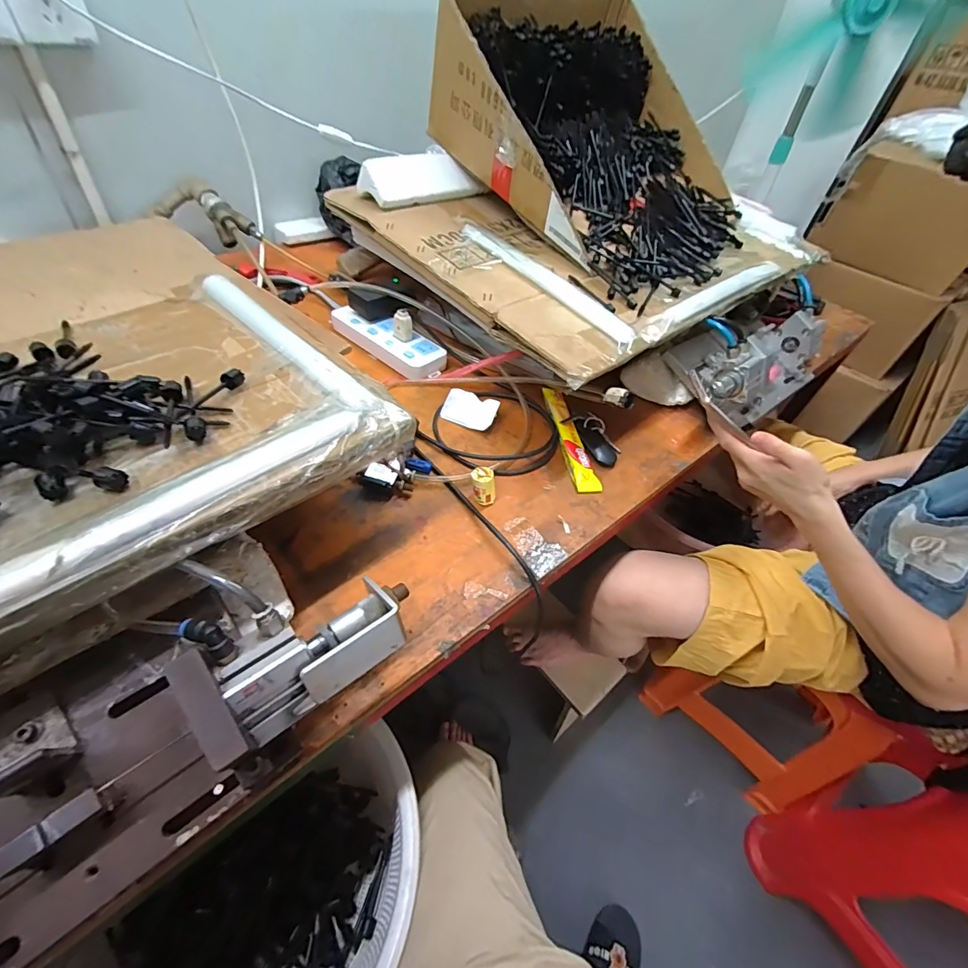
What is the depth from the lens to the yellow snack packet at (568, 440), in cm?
61.3
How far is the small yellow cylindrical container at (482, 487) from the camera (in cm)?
51.3
